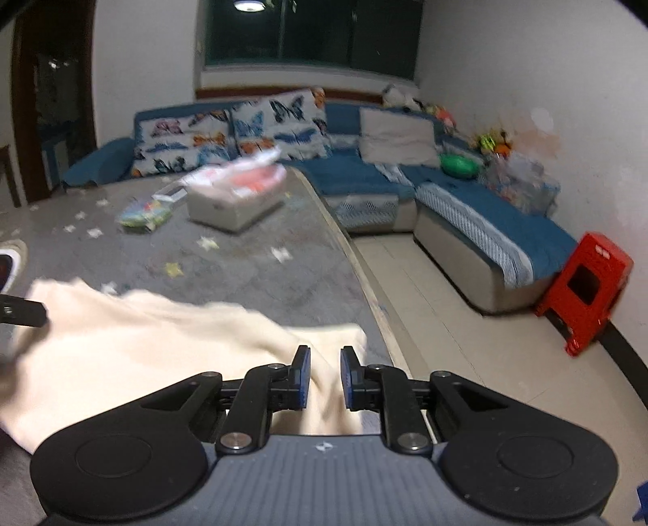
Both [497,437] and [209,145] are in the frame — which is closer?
[497,437]

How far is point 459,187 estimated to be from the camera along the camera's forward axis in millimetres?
1574

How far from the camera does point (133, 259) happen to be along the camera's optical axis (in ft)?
0.974

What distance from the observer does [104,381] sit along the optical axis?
0.154m

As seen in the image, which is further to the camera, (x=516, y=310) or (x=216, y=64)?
(x=216, y=64)

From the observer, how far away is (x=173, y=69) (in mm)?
1489

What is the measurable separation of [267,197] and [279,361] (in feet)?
0.845

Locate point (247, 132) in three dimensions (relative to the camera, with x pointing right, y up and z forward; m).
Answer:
(-0.477, 0.927, 1.692)

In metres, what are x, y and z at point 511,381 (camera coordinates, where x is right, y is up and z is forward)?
(0.752, -0.405, 0.982)

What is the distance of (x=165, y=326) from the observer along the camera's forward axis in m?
0.203

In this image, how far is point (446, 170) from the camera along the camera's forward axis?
1.803 meters

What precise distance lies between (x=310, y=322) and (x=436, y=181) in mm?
1650

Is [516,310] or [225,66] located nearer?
[516,310]

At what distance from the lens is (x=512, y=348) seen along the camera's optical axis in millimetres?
1121

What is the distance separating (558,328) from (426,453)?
1.711m

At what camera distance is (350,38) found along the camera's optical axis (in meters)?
2.185

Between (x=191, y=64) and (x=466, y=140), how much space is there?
82.51 inches
